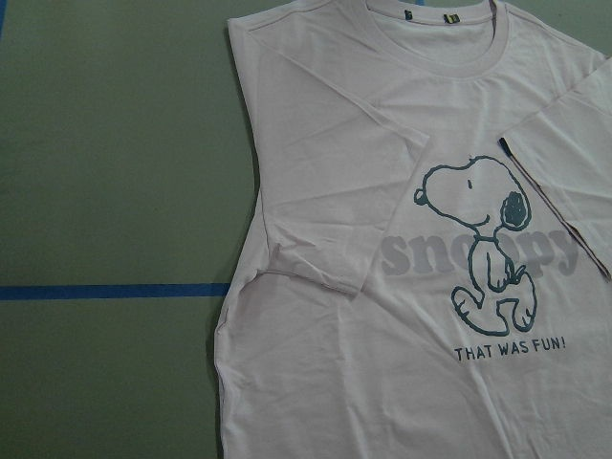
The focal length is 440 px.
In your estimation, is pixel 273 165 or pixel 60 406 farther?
pixel 273 165

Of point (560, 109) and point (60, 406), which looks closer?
point (60, 406)

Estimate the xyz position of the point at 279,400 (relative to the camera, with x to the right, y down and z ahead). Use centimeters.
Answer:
(-2.0, 12.6, 33.3)

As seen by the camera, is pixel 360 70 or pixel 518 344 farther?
pixel 360 70

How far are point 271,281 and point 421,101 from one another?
0.782 feet

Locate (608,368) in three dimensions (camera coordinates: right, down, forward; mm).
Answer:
(270, 122, 396)

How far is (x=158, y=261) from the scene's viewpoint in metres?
0.344

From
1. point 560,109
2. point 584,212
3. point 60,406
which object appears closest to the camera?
point 60,406

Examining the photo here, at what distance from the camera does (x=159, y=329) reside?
330 millimetres

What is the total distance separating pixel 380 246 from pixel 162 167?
195 millimetres

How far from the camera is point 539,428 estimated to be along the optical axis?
14.51 inches

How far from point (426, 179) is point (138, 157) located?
256 millimetres

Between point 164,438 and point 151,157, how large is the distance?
0.707ft

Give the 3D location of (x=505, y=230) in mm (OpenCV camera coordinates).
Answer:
(188, -1, 421)

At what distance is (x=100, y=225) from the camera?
0.342m

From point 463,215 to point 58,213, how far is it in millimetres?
344

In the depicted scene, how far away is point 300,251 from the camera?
36.8cm

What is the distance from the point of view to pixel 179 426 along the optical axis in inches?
12.35

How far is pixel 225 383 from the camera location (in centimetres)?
32.7

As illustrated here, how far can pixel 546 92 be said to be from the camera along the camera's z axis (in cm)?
48.5

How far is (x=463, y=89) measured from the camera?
0.461m

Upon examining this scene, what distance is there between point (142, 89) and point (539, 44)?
0.434 meters

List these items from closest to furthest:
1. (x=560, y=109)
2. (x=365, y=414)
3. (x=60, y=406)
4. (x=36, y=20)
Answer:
(x=60, y=406) < (x=365, y=414) < (x=36, y=20) < (x=560, y=109)
